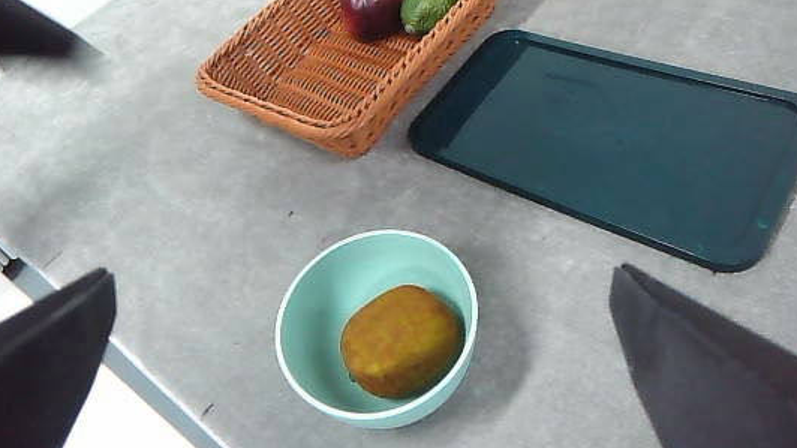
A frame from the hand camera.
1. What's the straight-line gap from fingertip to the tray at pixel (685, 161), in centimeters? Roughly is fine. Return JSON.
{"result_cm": 41}
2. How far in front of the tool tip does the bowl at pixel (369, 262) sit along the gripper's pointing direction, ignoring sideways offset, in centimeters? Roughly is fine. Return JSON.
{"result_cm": 28}
